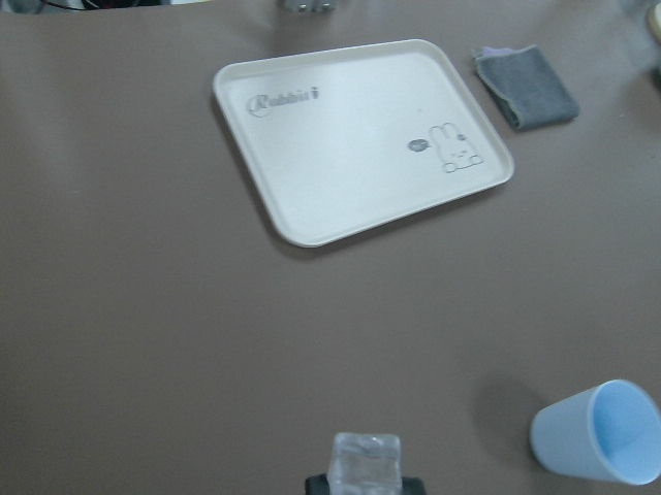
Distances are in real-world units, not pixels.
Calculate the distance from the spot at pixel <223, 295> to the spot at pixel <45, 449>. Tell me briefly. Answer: Straight line: 163 millimetres.
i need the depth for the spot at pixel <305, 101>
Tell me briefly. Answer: Roughly 536 millimetres.
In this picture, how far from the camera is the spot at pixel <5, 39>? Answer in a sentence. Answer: It's about 432 millimetres away.
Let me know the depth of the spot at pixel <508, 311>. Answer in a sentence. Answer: The camera is 519 millimetres from the spot at pixel <508, 311>.
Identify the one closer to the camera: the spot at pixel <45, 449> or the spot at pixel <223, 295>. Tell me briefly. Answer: The spot at pixel <45, 449>, it seems.
